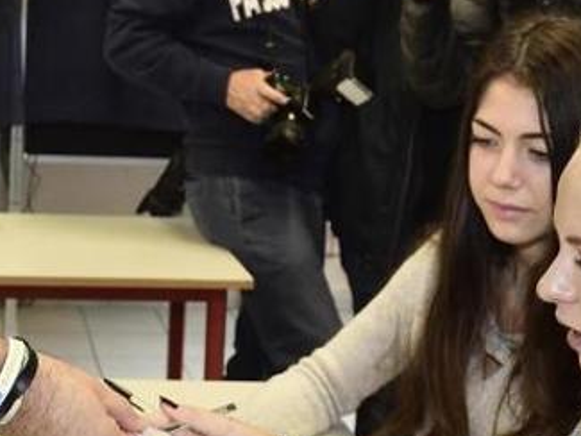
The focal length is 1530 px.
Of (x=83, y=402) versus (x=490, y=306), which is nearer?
(x=83, y=402)

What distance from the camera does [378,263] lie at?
157 inches

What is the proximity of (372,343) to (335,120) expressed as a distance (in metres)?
1.56

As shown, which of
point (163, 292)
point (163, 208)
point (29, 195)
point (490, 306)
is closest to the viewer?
point (490, 306)

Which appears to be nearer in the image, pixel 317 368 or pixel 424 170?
pixel 317 368

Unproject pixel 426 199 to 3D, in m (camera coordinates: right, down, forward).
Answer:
(0.32, -0.05, 3.67)

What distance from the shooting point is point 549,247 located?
2.32 m

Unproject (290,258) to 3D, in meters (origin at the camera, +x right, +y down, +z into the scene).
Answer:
(0.00, 0.10, 3.85)

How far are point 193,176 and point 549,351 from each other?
187 centimetres

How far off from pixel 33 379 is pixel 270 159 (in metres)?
2.49

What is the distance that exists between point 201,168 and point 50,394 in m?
2.51

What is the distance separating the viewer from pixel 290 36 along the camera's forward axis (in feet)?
13.3

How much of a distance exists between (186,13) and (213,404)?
172cm

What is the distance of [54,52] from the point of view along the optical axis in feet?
19.9

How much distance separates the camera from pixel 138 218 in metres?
4.37

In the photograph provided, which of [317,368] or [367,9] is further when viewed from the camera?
[367,9]

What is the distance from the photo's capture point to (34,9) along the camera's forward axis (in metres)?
6.00

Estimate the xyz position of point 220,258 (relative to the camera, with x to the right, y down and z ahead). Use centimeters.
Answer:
(-17, 10, 383)

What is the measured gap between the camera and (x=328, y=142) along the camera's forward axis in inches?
156

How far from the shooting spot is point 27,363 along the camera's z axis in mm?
1408

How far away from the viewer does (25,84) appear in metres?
6.01

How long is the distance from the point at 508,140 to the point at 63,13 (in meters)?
3.96

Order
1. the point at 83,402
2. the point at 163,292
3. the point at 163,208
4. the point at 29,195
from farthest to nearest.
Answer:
the point at 29,195 → the point at 163,208 → the point at 163,292 → the point at 83,402
